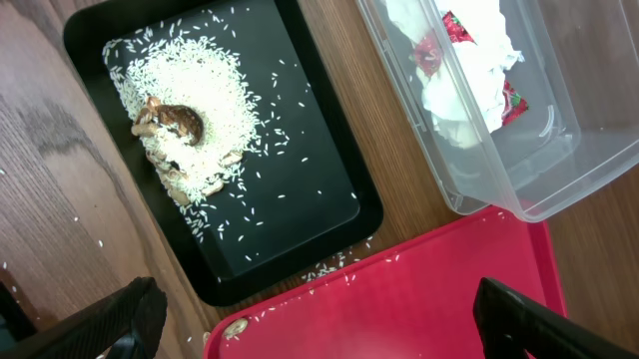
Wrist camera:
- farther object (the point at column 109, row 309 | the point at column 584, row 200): the point at column 584, row 200
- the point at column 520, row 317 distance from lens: 7.4cm
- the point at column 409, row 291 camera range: 36.8cm
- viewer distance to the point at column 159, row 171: 30.2cm
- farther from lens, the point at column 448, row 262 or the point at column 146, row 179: the point at column 448, row 262
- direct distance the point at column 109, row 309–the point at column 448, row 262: 36.6cm
